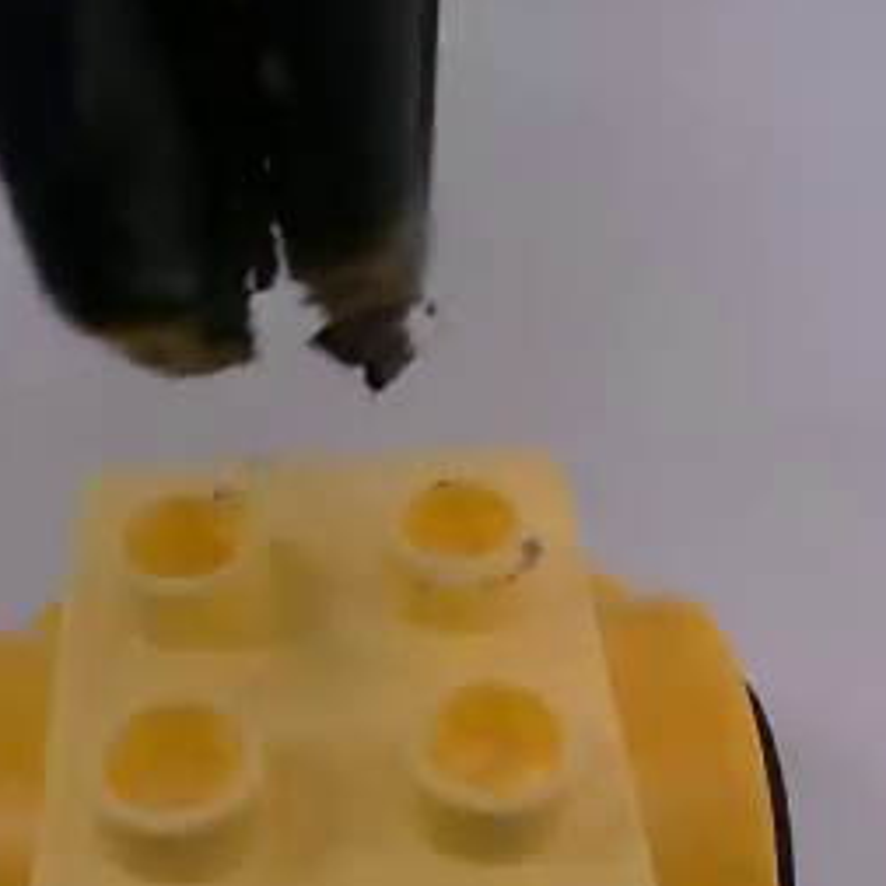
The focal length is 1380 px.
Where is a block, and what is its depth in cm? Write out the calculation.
Pixel: (337, 856)
Edges: (42, 790), (630, 760)
Size in the image = √((630 − 42)² + (790 − 760)²) = 589 px
Actual size ≈ 3.2 cm
Distance from the camera = focal length × actual size ÷ size in the image = 1380 × 3.2 ÷ 589 = 7.5 cm
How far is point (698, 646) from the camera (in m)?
0.094
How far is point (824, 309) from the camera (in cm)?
16.7
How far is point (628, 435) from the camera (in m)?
0.153
